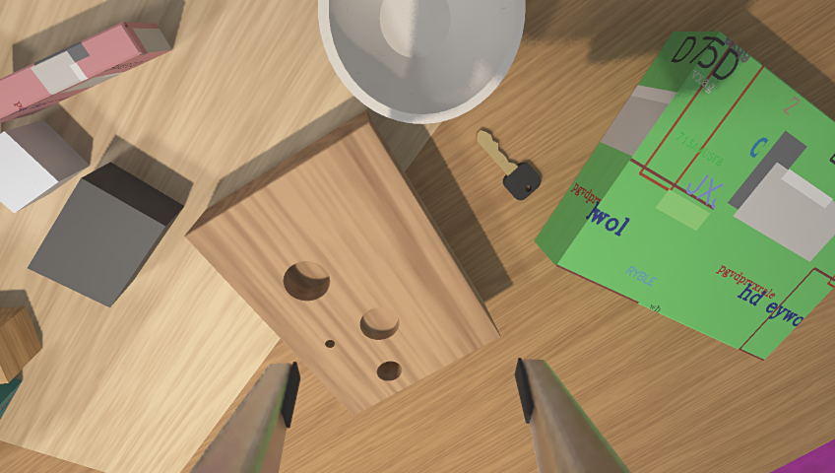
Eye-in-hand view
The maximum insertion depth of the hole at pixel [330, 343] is 0.6 cm.
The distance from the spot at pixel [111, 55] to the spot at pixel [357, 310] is 15.8 cm.
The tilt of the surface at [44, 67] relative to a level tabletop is 1 degree.
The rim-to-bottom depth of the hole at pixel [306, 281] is 1.4 cm.
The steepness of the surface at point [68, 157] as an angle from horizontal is 90 degrees.
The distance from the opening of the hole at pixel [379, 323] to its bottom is 0.6 cm.
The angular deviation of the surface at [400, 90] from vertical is 39 degrees.
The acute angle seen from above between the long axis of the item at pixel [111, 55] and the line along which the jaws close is 22 degrees.
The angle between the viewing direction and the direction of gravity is 26 degrees.
